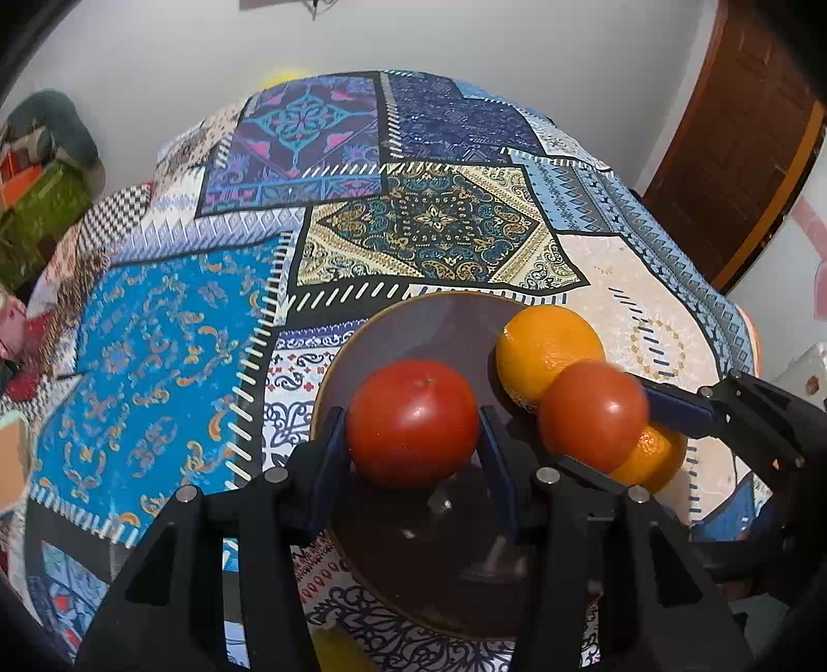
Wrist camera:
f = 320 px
Query: Horizontally in the photo, is the path from the red tomato located at (412,416) to the yellow fruit located at (544,339) to the right or to the left?
Result: right
Query: Assuming the dark round plate located at (432,554) stays put, should the red tomato located at (412,416) be carried down or up in the picture to reach it?
Result: down
Query: For moving the yellow fruit located at (544,339) to the dark round plate located at (432,554), state the direction in the image: up or down.
Result: down
Query: Which way does the red tomato located at (412,416) need to move relative to the camera to reach the yellow fruit located at (544,339), farther or closer?
Result: farther
